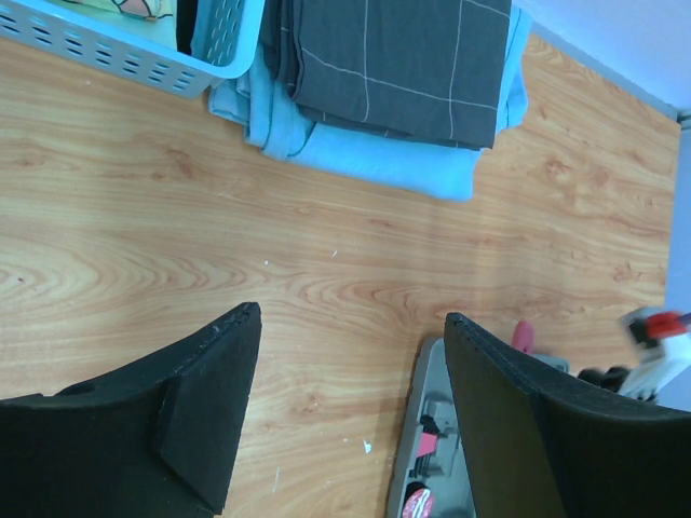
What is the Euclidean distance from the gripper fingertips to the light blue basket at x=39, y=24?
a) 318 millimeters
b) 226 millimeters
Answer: b) 226 millimeters
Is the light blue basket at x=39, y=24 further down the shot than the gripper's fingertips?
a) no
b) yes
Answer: a) no
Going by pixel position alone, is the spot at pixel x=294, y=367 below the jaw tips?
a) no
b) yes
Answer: b) yes
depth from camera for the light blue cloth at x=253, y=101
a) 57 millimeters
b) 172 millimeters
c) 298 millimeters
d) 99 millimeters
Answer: c) 298 millimeters
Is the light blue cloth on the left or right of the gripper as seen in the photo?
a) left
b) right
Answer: a) left
